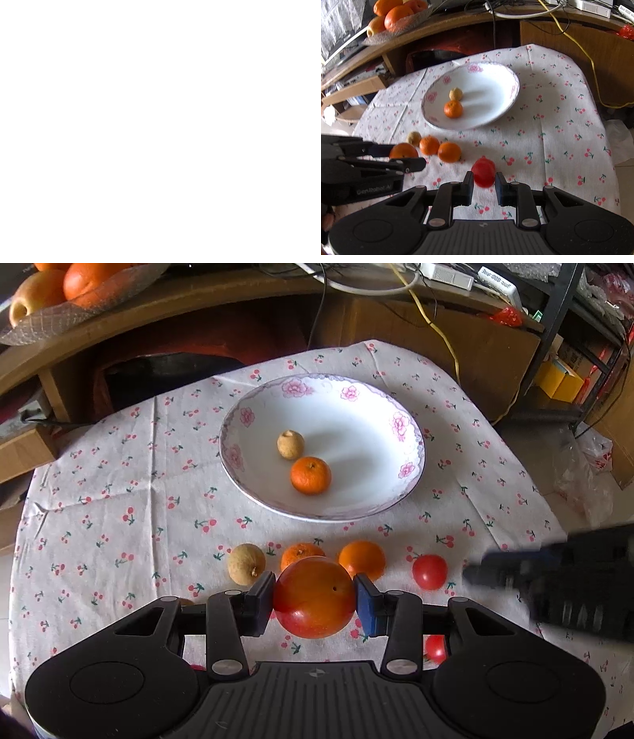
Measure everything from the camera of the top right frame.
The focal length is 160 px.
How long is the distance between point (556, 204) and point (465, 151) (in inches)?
7.37

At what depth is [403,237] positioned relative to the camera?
4.2cm

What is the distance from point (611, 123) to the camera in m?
0.477

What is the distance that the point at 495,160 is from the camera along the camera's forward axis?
22.0 cm

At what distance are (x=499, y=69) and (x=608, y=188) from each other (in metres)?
0.285

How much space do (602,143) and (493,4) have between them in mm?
376

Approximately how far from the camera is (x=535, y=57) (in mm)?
321

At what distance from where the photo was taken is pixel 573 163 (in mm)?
185

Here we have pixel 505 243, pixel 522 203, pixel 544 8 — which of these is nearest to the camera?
pixel 505 243

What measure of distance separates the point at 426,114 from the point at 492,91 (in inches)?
5.11

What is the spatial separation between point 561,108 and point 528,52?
16.7 cm

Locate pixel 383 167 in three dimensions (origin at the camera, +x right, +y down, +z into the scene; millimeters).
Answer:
(-87, 35, 124)

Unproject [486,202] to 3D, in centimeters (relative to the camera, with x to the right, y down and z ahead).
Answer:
(1.1, 9.5, 18.7)

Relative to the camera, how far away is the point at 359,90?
47.0 centimetres

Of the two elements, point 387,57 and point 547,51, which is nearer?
point 547,51

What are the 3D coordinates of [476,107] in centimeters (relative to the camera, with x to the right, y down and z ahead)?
(-0.2, -3.6, 28.4)

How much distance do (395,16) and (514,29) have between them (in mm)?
403

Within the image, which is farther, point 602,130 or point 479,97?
point 479,97

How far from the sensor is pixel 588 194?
0.153 m

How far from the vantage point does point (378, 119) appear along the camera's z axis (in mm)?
354

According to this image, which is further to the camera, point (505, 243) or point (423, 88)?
point (423, 88)

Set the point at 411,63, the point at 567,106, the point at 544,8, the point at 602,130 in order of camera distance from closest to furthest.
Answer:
the point at 602,130 < the point at 567,106 < the point at 544,8 < the point at 411,63

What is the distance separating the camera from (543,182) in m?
0.183
